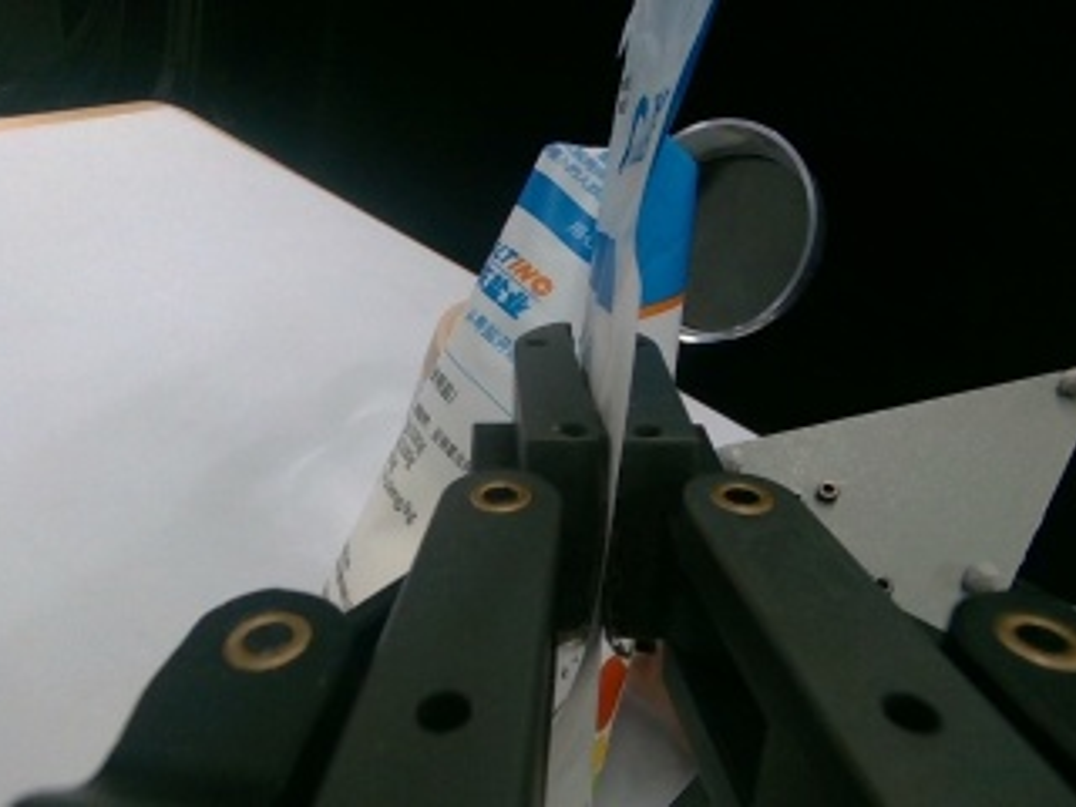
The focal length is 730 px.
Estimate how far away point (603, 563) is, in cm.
9.0
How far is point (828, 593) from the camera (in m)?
0.063
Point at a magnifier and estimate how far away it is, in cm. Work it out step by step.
Location: (761, 210)
Edge pixels: (746, 121), (753, 330)
Span in pixels = sqrt((753 - 746)**2 + (330 - 121)**2) = 209 px
True span ~ 7.2 cm
Depth = focal length * true span / span in pixels = 730 * 7.2 / 209 = 25.1 cm
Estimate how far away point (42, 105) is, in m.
1.577
